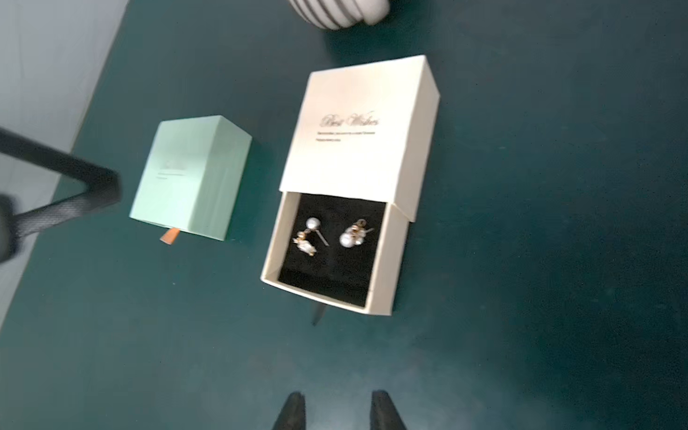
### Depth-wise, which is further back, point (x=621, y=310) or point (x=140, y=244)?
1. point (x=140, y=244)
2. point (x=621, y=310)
1

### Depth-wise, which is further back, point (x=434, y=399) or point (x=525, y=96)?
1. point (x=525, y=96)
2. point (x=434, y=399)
1

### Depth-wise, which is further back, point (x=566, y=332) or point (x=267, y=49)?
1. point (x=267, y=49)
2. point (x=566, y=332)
1

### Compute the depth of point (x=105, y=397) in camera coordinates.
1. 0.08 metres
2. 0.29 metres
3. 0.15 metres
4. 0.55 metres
2

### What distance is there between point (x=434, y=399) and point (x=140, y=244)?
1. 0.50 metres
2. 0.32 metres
2

